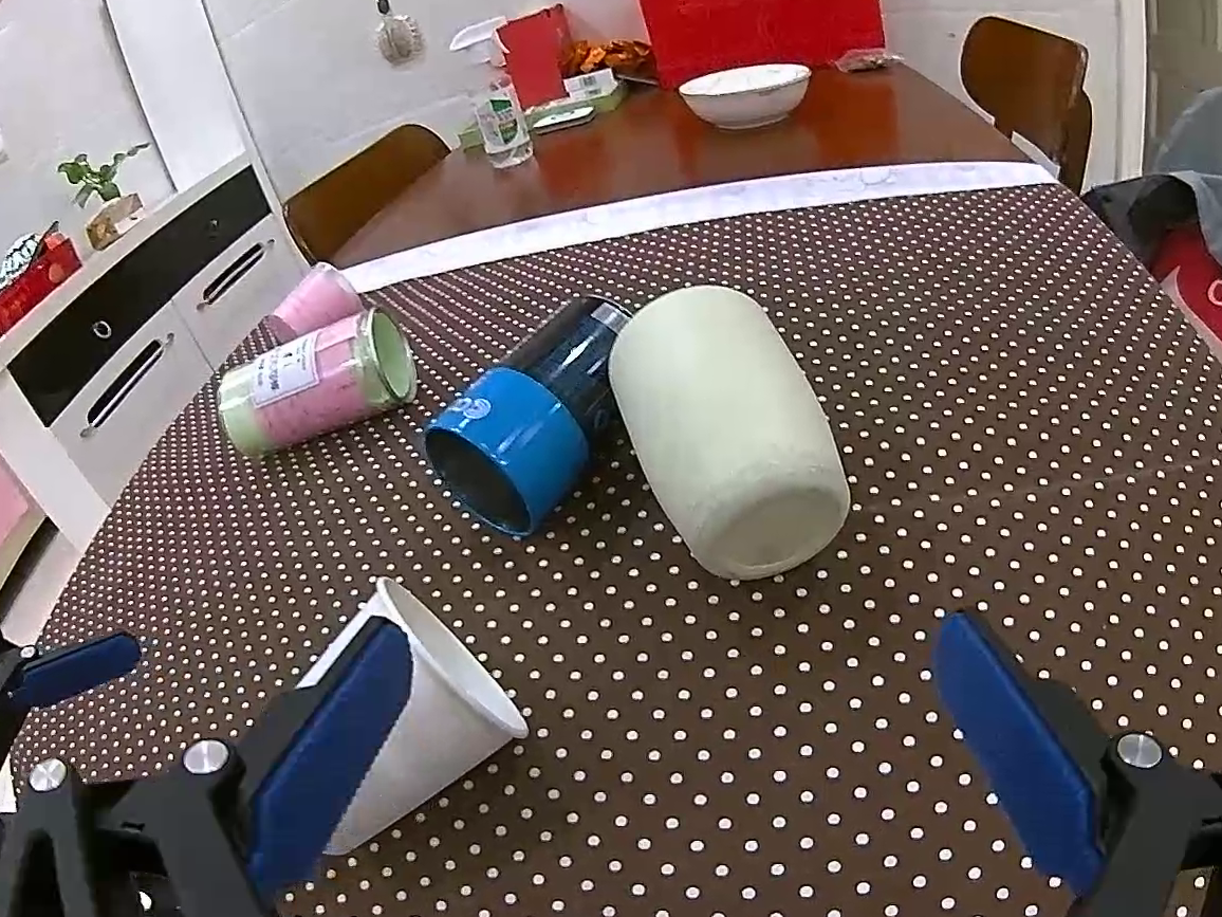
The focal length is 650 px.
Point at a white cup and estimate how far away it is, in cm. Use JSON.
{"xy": [724, 423], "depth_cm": 22.6}
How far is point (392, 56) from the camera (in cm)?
118.4
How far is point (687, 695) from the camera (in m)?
0.220
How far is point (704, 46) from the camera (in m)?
0.991
